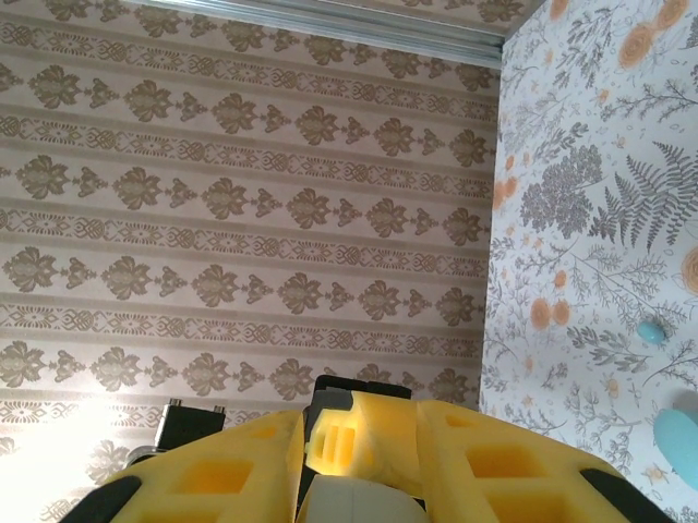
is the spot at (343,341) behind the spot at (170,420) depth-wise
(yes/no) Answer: Yes.
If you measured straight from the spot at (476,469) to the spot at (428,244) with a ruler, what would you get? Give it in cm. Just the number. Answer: 68.6
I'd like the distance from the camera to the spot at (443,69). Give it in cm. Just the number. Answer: 76.2
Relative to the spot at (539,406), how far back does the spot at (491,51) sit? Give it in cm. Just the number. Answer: 23.7
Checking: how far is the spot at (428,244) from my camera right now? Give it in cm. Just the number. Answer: 74.5
